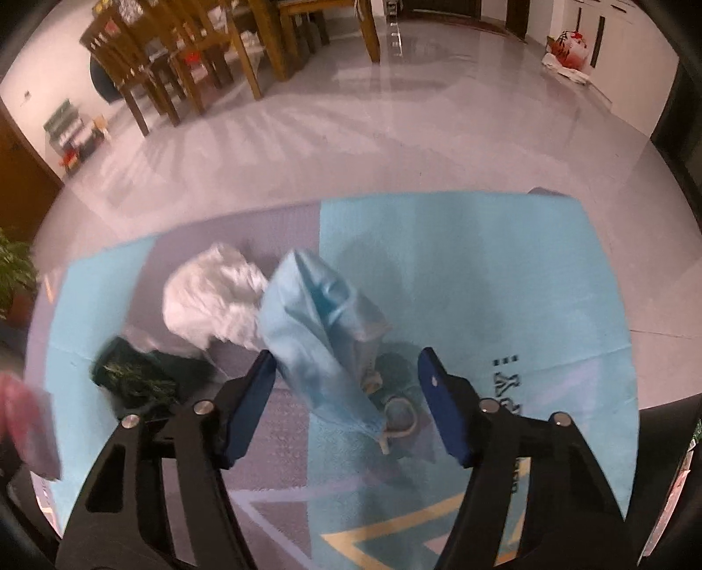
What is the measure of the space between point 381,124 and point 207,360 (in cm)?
85.1

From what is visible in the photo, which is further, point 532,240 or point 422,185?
point 422,185

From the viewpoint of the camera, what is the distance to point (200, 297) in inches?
5.23

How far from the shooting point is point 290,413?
14.1cm

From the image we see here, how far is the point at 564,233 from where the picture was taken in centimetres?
16.3

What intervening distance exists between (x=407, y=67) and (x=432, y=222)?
1.324m

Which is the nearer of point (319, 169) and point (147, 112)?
point (319, 169)

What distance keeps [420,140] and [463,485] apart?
0.818m

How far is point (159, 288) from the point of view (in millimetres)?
189

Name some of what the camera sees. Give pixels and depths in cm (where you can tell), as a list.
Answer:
- potted plant (13, 271)
- light-blue face mask (320, 338): 10.5 cm
- crumpled white tissue (215, 302): 13.3 cm
- dark green wad (135, 376): 11.1 cm

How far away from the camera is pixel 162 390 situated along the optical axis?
0.396 ft

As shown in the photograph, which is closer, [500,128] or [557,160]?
[557,160]

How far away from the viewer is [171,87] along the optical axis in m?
1.394

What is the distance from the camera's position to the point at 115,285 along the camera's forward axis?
20.2cm

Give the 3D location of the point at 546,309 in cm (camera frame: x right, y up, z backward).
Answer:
(13.1, -1.6, -14.3)

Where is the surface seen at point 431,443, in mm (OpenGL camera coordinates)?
(45, -87, -125)

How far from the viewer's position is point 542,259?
0.157 metres

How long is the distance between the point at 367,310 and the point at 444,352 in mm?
59
